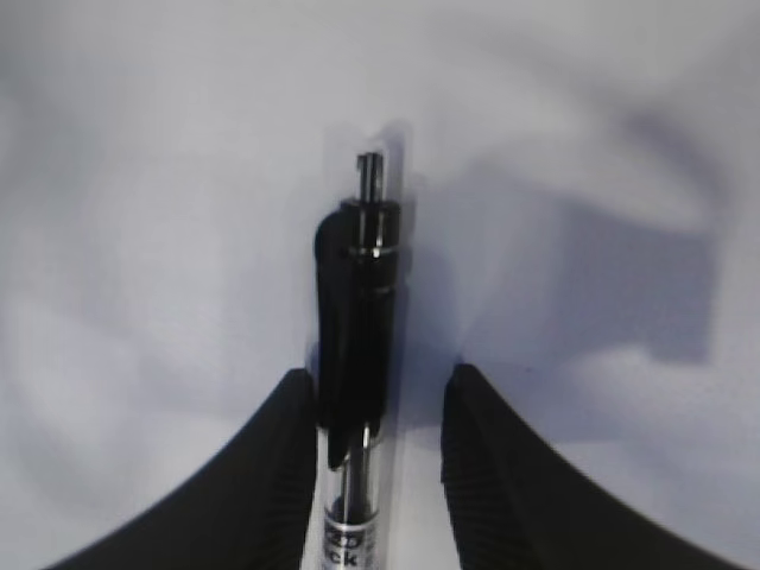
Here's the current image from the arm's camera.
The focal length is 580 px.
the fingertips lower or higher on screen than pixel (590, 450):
higher
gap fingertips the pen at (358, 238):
35 mm
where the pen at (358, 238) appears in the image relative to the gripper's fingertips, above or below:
above
